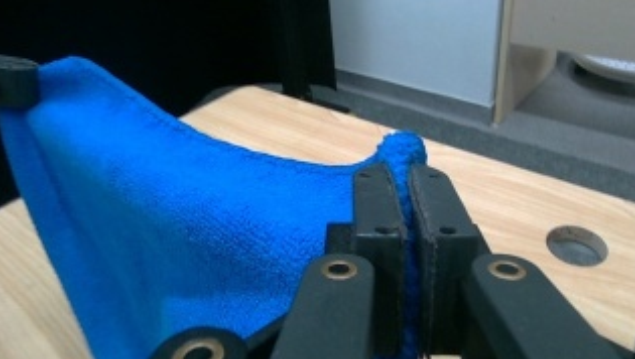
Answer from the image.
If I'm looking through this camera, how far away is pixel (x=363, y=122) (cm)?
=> It's roughly 58.8 cm from the lens.
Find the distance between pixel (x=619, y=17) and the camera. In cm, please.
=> Somewhere near 117.5 cm.
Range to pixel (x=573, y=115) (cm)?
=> 154.4 cm, roughly.
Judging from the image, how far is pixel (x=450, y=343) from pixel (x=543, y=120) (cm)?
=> It's about 171.5 cm.
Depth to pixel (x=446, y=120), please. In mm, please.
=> Roughly 1664 mm.
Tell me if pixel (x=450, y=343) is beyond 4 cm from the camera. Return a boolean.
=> True
